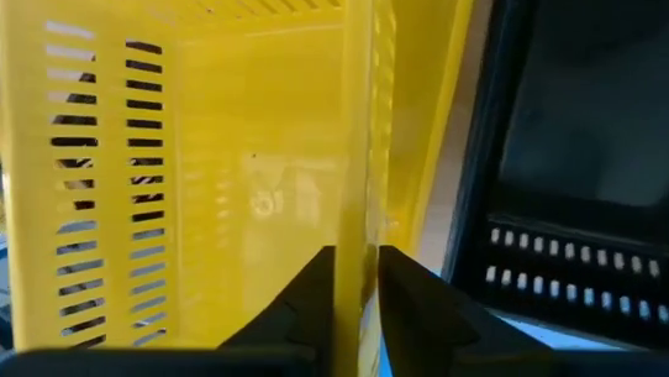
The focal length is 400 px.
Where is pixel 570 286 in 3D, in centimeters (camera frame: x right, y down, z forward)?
(11.1, 4.6, 18.7)

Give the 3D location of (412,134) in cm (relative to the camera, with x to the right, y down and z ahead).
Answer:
(3.7, -2.6, 18.7)

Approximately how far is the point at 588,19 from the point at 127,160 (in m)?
0.196

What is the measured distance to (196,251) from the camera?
7.28 inches

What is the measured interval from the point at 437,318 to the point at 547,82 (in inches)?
6.13

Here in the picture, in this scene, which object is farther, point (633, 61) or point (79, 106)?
point (633, 61)

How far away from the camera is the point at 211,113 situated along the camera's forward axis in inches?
6.84

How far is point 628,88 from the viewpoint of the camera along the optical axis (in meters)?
0.173

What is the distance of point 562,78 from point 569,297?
0.100 meters

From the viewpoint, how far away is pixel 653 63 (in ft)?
0.542

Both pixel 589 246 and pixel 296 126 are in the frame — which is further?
pixel 589 246

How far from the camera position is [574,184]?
7.93 inches

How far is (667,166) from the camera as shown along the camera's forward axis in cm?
18.3

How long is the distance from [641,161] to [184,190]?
0.697 ft

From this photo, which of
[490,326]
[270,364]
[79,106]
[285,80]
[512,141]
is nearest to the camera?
[270,364]

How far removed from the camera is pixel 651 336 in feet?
0.541

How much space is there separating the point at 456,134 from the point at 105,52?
0.161m

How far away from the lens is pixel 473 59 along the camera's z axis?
18.1 cm

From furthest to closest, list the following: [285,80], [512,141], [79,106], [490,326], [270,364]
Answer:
[512,141] > [285,80] > [79,106] > [490,326] > [270,364]

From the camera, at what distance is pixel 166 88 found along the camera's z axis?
168 millimetres

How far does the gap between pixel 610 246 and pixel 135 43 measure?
23.8 cm

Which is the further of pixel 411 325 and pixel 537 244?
pixel 537 244

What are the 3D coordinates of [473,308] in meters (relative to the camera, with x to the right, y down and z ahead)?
(0.025, 0.021, 0.070)
